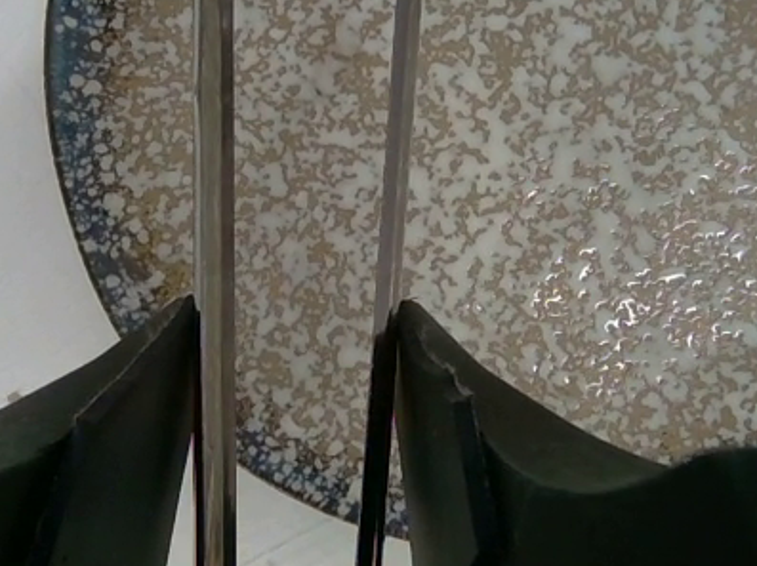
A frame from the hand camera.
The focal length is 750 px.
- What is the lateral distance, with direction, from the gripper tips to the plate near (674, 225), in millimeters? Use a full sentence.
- The lateral offset of the plate near (674, 225) from the gripper fingertips is 105 mm to the right.
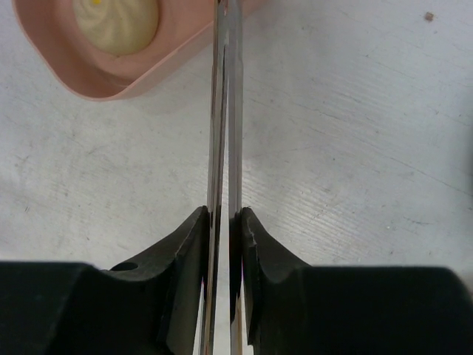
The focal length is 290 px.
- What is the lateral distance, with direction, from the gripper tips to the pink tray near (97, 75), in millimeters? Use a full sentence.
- The lateral offset of the pink tray near (97, 75) from the gripper fingertips is 105 mm to the left.
